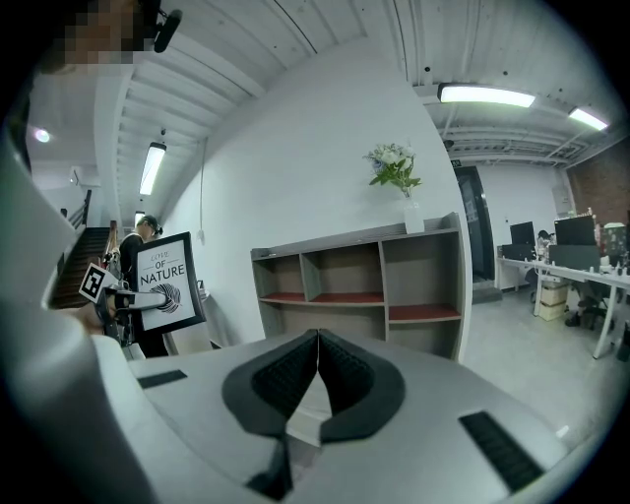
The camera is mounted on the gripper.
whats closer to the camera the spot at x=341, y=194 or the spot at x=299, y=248 The spot at x=341, y=194.
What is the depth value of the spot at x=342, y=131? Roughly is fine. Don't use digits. Sixty-two centimetres.
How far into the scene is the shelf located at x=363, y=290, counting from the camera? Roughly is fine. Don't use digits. Sixty-two centimetres.
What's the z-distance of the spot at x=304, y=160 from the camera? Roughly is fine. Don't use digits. Seventy-three centimetres.
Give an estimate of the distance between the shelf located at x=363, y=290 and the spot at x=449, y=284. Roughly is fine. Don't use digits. Thirty-five centimetres.
